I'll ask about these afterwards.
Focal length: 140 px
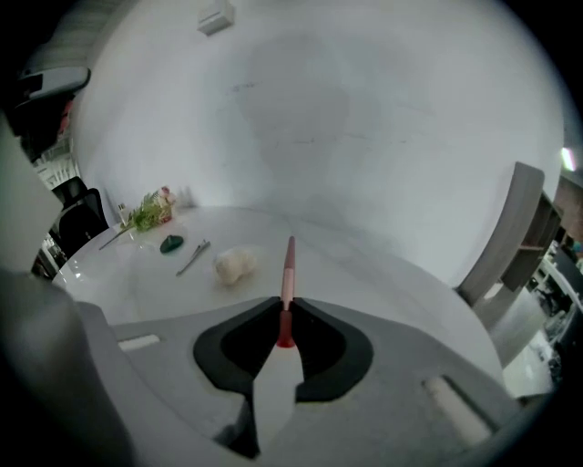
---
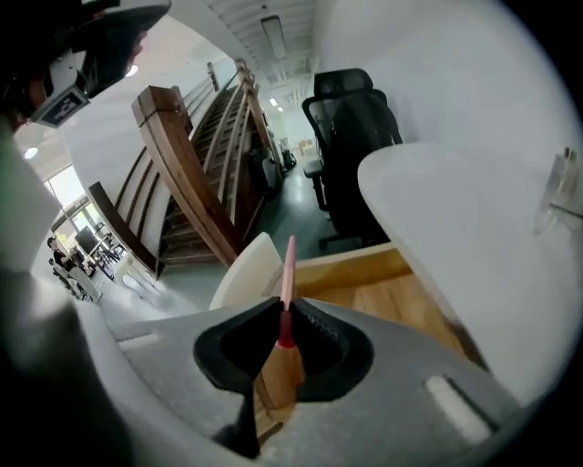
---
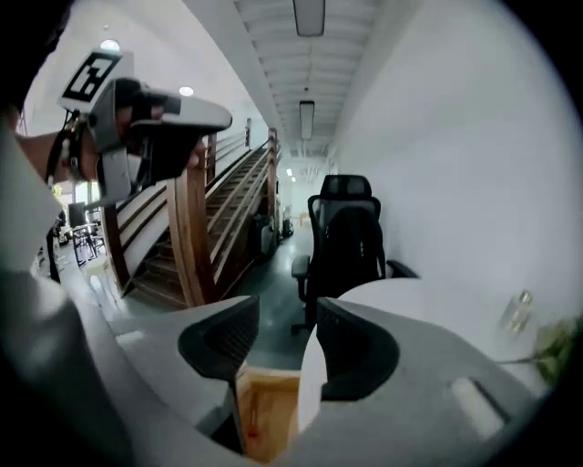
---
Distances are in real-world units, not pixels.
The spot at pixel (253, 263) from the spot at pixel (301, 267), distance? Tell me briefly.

I get 1567 mm.

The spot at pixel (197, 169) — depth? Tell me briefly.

It's 632 mm away.

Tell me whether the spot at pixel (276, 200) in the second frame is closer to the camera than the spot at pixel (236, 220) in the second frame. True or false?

False

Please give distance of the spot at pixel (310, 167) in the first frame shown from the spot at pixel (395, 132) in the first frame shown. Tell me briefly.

Estimated: 216 mm.

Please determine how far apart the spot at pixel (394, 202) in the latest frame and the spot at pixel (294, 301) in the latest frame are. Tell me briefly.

It's about 1286 mm.

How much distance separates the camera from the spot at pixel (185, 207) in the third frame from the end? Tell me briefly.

I'd say 457 mm.

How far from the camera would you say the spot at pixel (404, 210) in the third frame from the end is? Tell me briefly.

Looks like 296 mm.

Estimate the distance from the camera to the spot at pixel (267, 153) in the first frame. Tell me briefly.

311 mm or so.

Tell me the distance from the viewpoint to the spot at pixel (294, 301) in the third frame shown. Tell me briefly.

Close to 1364 mm.

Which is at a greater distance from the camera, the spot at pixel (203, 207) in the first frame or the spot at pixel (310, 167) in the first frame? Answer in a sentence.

The spot at pixel (203, 207) in the first frame is farther.

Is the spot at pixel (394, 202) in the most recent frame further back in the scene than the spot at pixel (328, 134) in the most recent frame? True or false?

False

